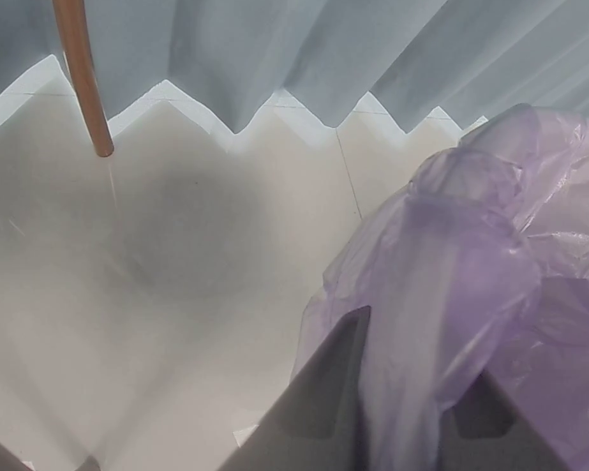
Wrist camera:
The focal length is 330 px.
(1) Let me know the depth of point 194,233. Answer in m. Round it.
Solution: Looks like 0.50 meters.
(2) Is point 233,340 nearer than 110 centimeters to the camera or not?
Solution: Yes
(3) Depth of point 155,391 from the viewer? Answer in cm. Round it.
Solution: About 42 centimeters.
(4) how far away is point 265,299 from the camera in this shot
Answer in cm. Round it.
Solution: Approximately 51 centimeters.
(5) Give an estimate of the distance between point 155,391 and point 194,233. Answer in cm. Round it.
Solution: Estimated: 22 centimeters.
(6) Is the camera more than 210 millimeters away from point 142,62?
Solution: Yes
